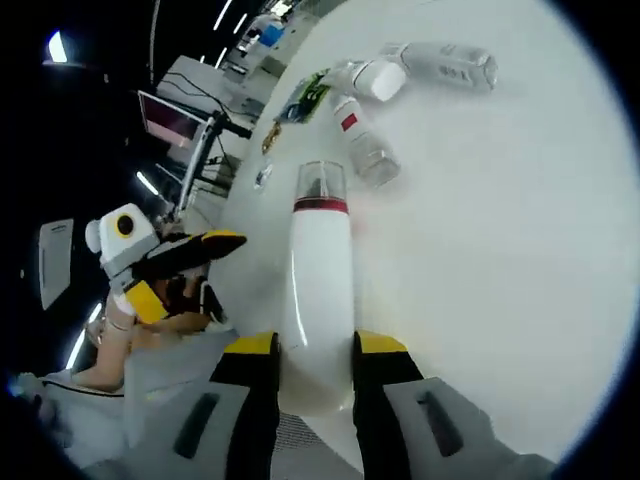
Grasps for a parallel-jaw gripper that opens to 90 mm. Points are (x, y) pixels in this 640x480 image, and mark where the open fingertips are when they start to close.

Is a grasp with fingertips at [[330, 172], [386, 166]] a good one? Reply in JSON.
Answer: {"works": false, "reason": "finger_hits_object"}

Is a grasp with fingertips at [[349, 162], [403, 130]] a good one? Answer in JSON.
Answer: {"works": true}

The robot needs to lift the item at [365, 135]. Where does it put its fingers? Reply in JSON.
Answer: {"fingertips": [[341, 166], [401, 116]]}

